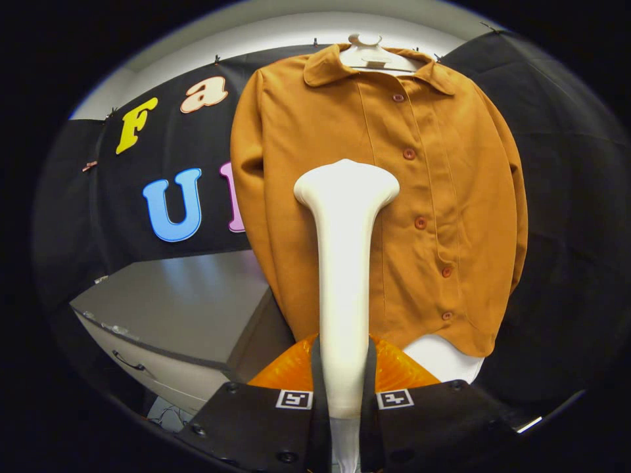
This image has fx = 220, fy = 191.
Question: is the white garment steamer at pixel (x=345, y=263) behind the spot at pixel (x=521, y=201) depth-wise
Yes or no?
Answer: no

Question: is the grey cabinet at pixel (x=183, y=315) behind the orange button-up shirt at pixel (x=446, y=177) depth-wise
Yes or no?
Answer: no

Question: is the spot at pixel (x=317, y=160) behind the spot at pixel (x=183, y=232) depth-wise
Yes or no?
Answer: no

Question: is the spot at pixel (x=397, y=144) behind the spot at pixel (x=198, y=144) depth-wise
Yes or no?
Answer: no

